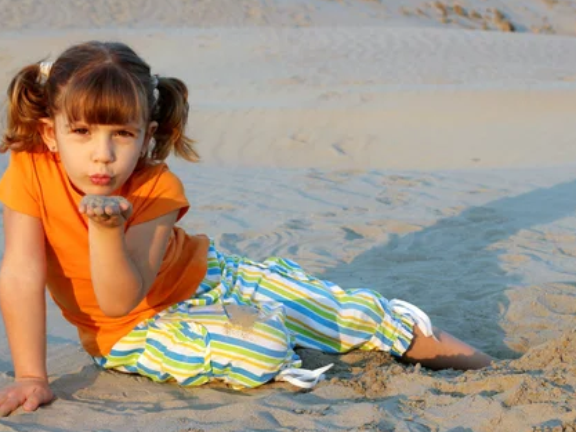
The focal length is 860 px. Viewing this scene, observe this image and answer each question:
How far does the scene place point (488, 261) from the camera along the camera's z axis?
4.36 meters

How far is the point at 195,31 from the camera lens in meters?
16.3

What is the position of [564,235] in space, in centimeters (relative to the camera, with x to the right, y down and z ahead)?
(158, 11, 487)

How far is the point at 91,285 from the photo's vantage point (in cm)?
266

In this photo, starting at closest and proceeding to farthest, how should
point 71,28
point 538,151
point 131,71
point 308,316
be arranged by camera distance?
point 131,71
point 308,316
point 538,151
point 71,28

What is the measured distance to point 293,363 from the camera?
269cm

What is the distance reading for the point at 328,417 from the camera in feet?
7.52

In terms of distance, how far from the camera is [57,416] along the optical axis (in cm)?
234

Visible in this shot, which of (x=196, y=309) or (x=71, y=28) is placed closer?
(x=196, y=309)

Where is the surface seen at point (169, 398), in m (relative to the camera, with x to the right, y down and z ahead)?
(-0.35, 0.54, 2.55)

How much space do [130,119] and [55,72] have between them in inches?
10.9

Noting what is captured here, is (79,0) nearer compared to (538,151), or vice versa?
(538,151)

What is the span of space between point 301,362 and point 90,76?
3.76 feet

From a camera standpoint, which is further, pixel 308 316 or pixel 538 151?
pixel 538 151

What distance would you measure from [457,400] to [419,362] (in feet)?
2.15

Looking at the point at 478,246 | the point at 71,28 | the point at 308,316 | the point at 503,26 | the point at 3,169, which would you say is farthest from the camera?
the point at 503,26

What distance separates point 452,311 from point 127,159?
1759mm

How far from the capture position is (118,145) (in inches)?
95.6

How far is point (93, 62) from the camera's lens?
244cm

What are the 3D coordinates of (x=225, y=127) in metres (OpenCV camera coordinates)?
(-0.67, -0.96, 9.28)

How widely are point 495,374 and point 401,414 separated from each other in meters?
0.43

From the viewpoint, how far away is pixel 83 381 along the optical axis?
2715mm

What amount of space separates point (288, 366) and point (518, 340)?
1114mm
